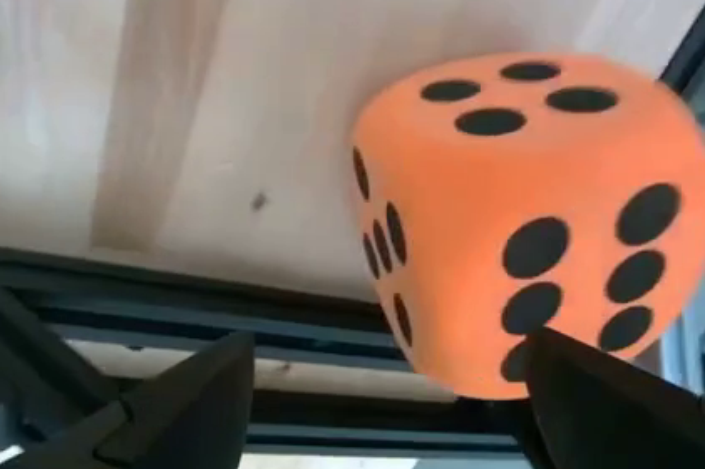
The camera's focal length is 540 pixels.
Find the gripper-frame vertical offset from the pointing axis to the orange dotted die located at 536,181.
up: 2.9cm
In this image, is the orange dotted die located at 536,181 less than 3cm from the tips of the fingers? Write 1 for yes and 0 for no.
0
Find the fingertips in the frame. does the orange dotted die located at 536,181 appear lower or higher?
higher
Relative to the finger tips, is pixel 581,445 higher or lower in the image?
lower
